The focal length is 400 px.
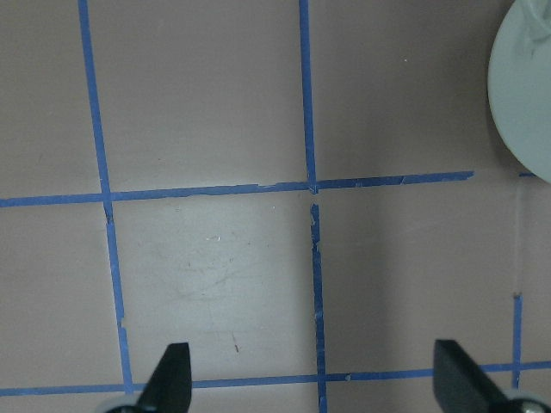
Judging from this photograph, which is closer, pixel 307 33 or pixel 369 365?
pixel 307 33

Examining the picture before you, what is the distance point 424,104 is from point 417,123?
0.021 m

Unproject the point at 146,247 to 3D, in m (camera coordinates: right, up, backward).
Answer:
(-0.154, -0.046, -0.469)

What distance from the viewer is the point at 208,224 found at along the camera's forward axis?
1.524 ft

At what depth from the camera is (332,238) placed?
0.467 meters

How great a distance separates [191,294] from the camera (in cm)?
47.7

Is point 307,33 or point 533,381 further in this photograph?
point 533,381

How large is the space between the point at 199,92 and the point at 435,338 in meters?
0.402

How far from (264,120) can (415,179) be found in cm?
18.4

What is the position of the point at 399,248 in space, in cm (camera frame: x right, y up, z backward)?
(14.2, -4.7, -46.8)

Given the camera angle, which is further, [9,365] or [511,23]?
[9,365]

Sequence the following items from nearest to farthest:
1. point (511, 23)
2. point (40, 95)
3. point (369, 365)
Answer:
point (511, 23)
point (40, 95)
point (369, 365)

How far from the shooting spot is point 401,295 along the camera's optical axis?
1.565 ft

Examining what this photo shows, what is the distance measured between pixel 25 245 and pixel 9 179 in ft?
0.260

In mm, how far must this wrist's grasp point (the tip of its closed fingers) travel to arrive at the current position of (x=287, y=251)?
309

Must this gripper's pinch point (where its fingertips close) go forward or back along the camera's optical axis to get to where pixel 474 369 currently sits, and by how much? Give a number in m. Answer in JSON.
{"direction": "back", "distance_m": 0.039}

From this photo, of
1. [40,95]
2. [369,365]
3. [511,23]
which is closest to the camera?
[511,23]

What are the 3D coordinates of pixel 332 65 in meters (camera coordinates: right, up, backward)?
(0.060, 0.156, -0.438)

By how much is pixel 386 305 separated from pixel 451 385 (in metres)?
0.361

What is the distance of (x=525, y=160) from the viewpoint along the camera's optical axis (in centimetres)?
41.5

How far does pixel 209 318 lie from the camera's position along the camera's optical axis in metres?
0.481

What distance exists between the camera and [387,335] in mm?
484

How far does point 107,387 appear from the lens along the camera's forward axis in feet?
1.626

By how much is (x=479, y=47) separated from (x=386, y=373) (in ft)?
1.291

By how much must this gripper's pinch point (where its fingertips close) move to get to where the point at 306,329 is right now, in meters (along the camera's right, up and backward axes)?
(0.022, -0.090, -0.323)

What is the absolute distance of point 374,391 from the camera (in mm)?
495

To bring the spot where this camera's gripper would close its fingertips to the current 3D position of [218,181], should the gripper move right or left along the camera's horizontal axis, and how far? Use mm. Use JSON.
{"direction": "left", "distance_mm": 81}
